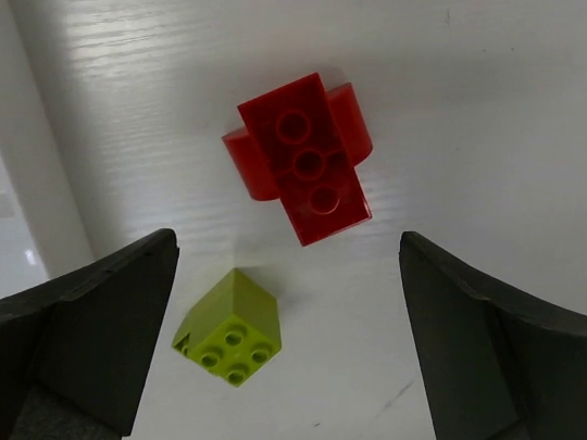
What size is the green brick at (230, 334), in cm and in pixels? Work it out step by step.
Physical span: about 4.7 cm
Endpoints: (205, 367), (265, 291)
Apparent span = sqrt((265 - 205)^2 + (367 - 291)^2) = 97 px
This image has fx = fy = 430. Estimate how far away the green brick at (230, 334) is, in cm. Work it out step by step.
Distance = focal length * physical span / apparent span = 430 * 4.7 / 97 = 20.8 cm
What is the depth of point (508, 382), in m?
0.069
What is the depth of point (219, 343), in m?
0.192
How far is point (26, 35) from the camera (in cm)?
17.0
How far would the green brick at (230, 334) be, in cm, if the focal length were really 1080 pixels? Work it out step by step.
Distance = focal length * physical span / apparent span = 1080 * 4.7 / 97 = 52.3 cm
